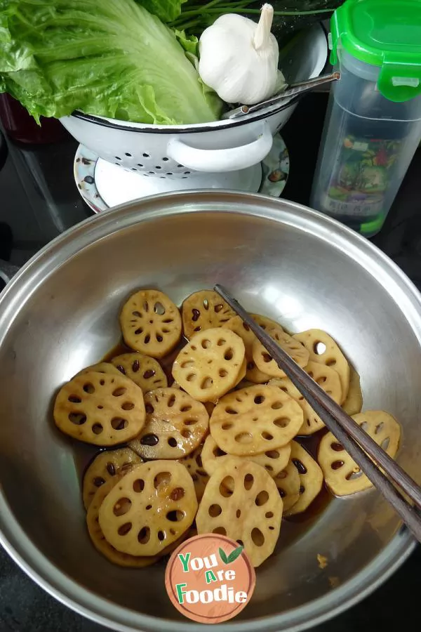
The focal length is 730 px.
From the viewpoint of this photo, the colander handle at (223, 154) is 21.2 inches away.
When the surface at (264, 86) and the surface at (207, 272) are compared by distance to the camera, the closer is the surface at (264, 86).
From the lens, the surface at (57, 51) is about 20.3 inches away.
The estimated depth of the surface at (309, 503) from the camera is 21.0 inches.
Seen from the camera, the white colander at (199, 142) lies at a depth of 21.5 inches.
